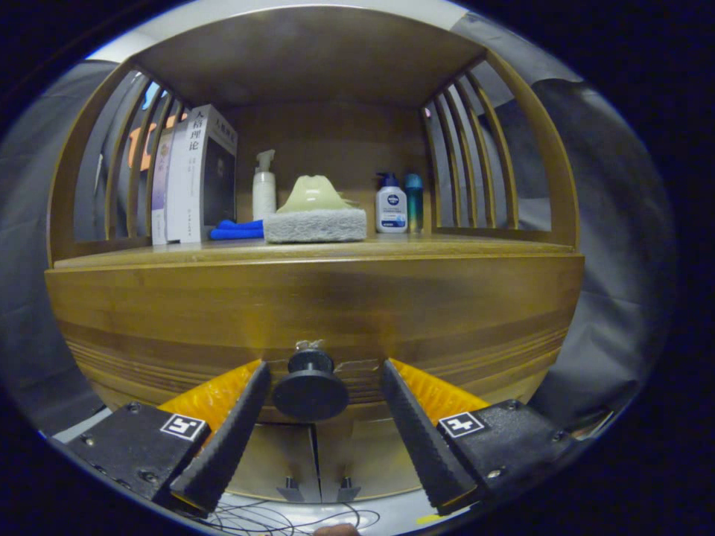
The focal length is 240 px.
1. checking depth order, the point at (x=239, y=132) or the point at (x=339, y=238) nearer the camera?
the point at (x=339, y=238)
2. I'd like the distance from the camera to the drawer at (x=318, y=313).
about 13.0 centimeters
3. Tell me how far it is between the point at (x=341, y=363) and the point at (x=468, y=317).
about 9.1 centimeters
